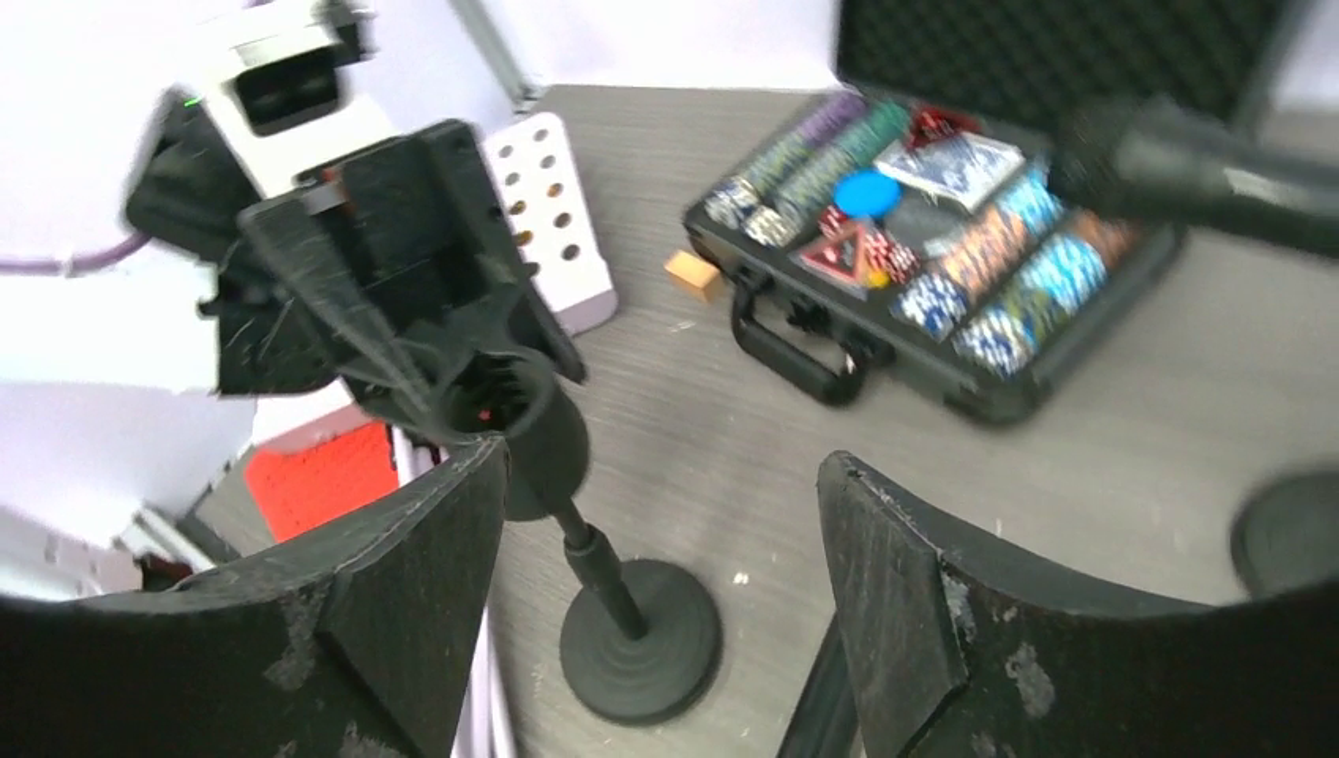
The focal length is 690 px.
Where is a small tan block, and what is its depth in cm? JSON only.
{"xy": [695, 275], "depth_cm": 61.6}
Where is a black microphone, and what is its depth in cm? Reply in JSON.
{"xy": [1150, 161], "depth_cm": 25.0}
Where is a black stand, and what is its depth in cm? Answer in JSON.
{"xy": [1286, 529], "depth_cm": 36.4}
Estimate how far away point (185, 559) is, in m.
0.682
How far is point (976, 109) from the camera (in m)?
0.554
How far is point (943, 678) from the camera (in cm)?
8.0
